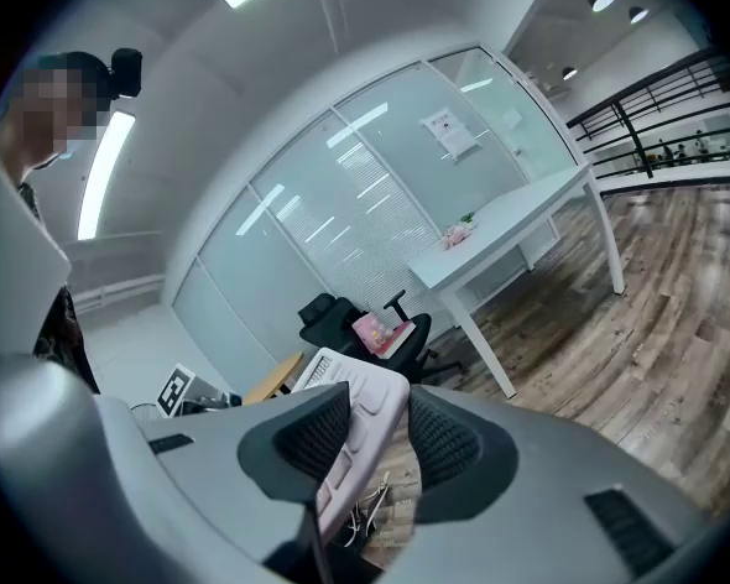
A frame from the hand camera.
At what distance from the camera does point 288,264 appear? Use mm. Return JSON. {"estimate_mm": 1790}
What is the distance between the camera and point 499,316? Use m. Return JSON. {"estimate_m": 1.330}
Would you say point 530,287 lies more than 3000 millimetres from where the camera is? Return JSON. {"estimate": false}
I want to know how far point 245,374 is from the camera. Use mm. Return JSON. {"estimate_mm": 2205}
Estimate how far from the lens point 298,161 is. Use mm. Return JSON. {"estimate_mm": 1558}
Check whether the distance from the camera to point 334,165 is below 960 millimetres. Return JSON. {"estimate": false}
